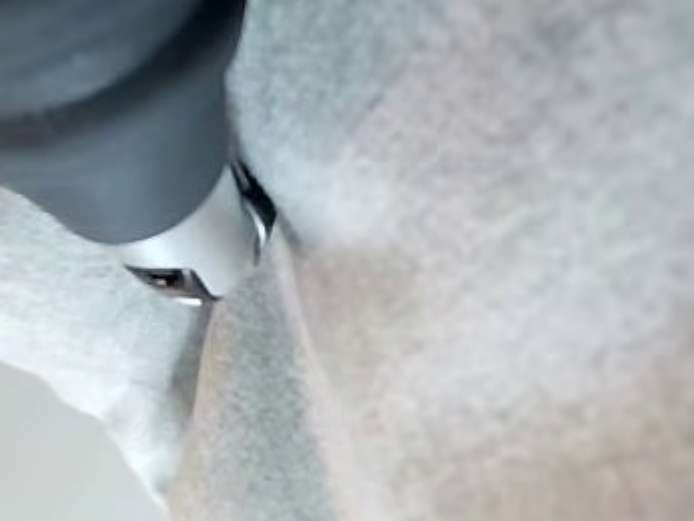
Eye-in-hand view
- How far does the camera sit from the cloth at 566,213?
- about 7.4 centimeters
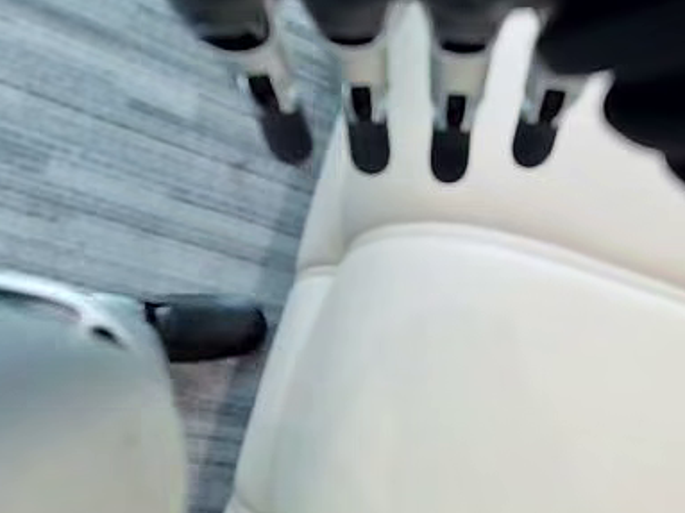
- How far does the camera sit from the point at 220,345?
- about 55.0 centimeters
